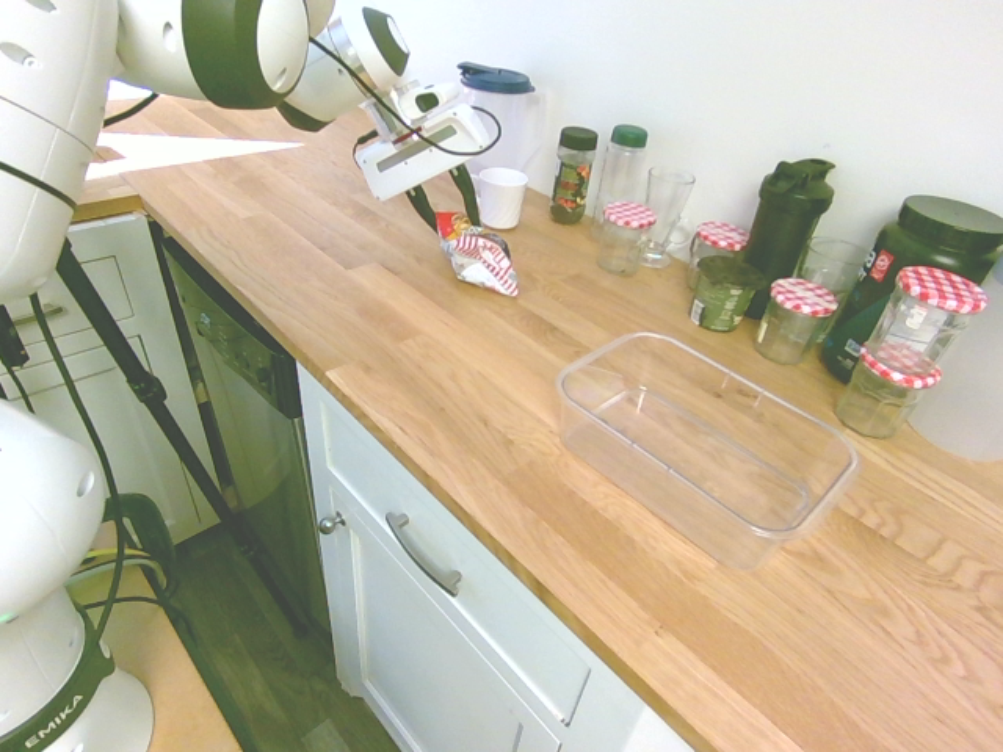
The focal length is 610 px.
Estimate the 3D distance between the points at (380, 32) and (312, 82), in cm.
10.0
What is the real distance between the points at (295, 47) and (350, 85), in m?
0.08
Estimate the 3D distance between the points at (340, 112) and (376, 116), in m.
0.08
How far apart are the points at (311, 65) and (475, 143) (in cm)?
23.2
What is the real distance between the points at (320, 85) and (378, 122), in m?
0.12
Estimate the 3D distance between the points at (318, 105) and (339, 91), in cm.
3.2
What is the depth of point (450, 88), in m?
0.84
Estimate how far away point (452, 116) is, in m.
0.84
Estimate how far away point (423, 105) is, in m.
0.83
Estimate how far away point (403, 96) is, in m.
0.83
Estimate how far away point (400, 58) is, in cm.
75.3
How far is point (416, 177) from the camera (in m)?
0.91
